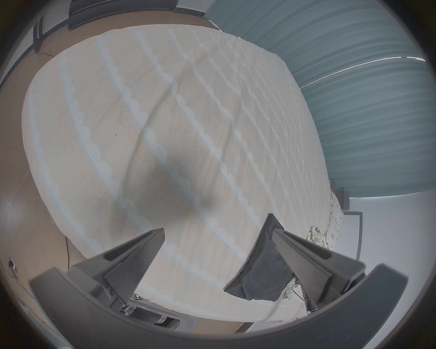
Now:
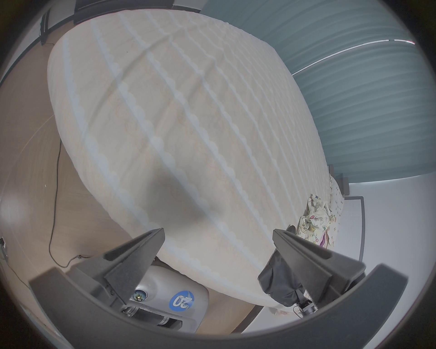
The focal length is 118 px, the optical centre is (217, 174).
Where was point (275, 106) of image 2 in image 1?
[288, 154]
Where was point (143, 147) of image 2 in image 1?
[173, 267]
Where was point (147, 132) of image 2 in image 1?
[172, 255]
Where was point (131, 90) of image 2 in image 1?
[142, 212]
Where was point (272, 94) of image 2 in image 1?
[286, 138]
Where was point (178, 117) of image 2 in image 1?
[198, 228]
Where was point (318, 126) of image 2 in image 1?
[323, 142]
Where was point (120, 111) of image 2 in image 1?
hidden
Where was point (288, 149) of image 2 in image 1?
[295, 199]
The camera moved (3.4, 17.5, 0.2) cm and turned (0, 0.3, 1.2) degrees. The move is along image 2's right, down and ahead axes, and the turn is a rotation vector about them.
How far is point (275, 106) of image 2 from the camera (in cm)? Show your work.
Match in image 1: (288, 154)
Lens distortion: too large to triangulate
Estimated depth ≈ 36.8 cm
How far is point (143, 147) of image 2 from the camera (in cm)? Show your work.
Match in image 1: (173, 267)
Lens distortion: too large to triangulate
Estimated depth ≈ 13.8 cm
